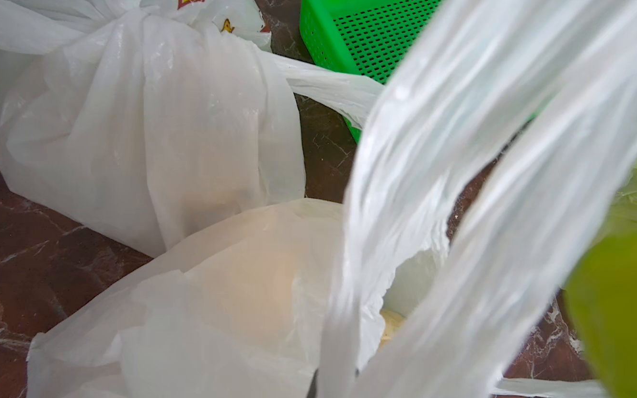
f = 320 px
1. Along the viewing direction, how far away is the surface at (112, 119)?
Roughly 19.9 cm
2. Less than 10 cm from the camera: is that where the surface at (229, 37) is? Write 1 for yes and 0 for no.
0
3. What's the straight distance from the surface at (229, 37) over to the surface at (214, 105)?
Roughly 4.5 cm
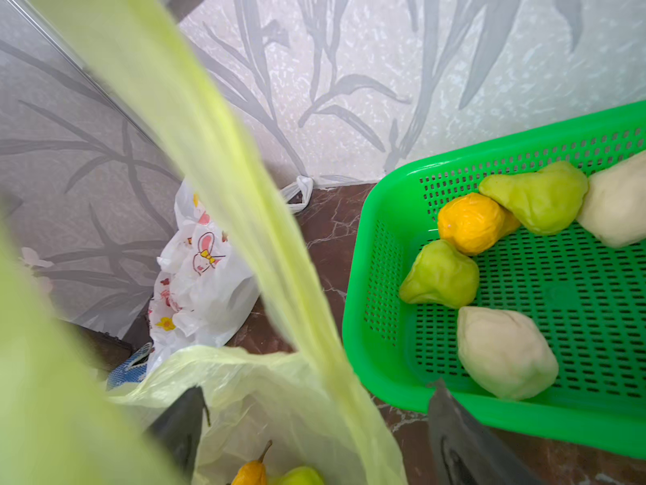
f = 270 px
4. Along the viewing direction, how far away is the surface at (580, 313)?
Roughly 26.8 cm
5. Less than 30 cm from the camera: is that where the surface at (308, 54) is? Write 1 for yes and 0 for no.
0
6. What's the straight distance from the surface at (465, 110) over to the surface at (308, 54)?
Roughly 24.3 cm
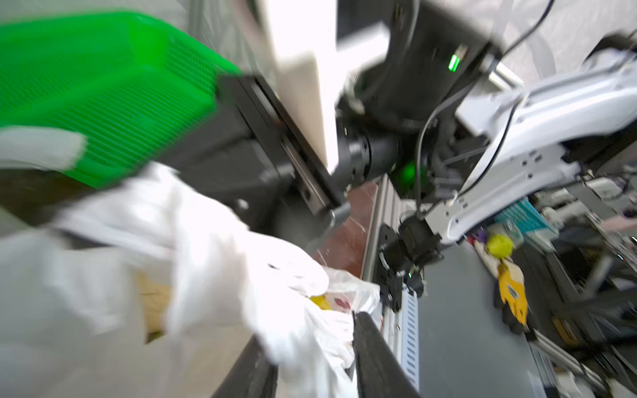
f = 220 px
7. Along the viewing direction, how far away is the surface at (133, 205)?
Roughly 8.0 cm
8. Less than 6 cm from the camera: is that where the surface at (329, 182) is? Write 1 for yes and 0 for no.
0
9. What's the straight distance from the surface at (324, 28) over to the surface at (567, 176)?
Roughly 40.2 cm
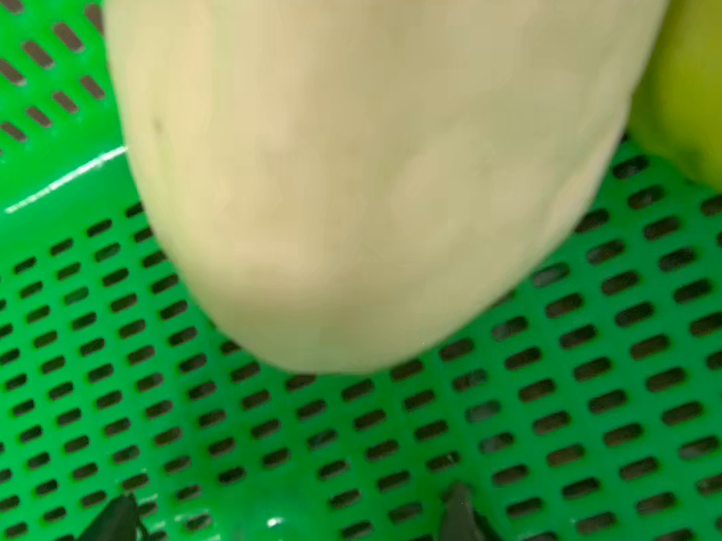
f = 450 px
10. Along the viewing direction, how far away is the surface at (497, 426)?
Roughly 10.7 cm
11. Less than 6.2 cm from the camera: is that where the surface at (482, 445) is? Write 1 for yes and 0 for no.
0
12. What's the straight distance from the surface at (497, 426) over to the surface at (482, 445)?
Roughly 0.5 cm
